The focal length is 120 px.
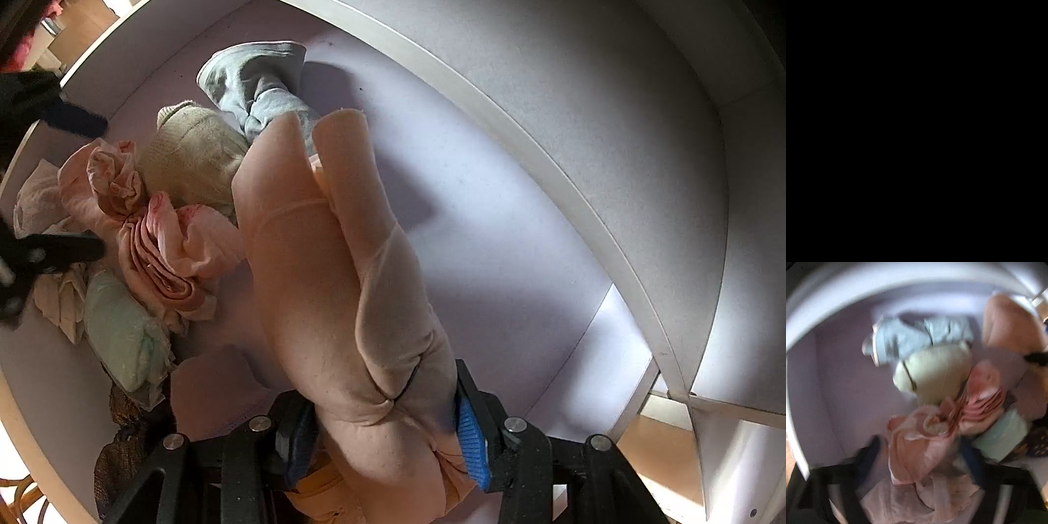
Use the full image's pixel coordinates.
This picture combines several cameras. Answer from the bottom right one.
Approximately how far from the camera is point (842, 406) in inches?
5.74

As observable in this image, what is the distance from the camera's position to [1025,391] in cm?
15.4

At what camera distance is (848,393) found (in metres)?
0.15

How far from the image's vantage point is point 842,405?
146 millimetres

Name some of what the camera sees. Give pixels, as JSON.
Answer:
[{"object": "crumpled pink garment", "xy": [916, 453]}, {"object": "pink folded cloth", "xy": [985, 399]}, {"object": "dark patterned fabric", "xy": [1041, 443]}, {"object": "mint packet", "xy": [1001, 435]}]
